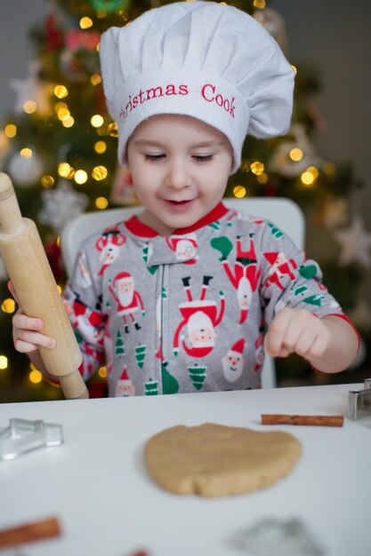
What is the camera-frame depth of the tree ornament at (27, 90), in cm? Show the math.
Edge pixels: (32, 60), (41, 113)
True size parallel to the image plane ~ 19.8 cm
Size in pixels = sqrt((41 - 32)**2 + (113 - 60)**2) = 54 px
Focal length ~ 630 px
Distance = focal length * true size / size in pixels = 630 * 19.8 / 54 = 231.0 cm
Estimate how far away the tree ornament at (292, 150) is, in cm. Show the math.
Edge pixels: (268, 168), (314, 145)
True size parallel to the image plane ~ 19.1 cm
Size in pixels = sqrt((314 - 268)**2 + (168 - 145)**2) = 51 px
Distance = focal length * true size / size in pixels = 630 * 19.1 / 51 = 235.9 cm
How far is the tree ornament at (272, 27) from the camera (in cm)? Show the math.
Edge pixels: (254, 12), (287, 53)
True size parallel to the image plane ~ 19.0 cm
Size in pixels = sqrt((287 - 254)**2 + (53 - 12)**2) = 53 px
Distance = focal length * true size / size in pixels = 630 * 19.0 / 53 = 225.8 cm
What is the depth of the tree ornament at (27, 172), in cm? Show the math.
Edge pixels: (7, 169), (43, 169)
True size parallel to the image plane ~ 12.9 cm
Size in pixels = 43 - 7 = 36 px
Distance = focal length * true size / size in pixels = 630 * 12.9 / 36 = 225.8 cm
